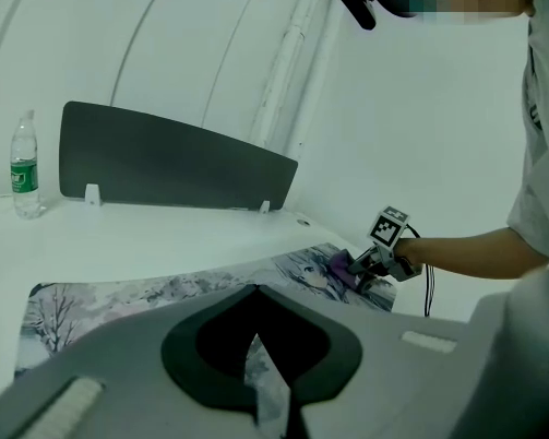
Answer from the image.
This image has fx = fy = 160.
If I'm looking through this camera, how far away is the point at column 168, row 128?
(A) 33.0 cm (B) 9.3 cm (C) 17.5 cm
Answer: A
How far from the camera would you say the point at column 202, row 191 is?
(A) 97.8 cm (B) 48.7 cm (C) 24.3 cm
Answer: B
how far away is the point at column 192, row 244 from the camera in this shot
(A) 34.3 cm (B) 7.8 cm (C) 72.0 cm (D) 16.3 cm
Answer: A
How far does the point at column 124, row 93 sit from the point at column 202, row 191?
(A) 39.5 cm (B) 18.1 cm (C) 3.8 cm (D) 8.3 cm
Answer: A
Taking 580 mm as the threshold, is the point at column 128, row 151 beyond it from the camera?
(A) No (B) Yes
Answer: A
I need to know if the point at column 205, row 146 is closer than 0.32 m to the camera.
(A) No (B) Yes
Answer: A
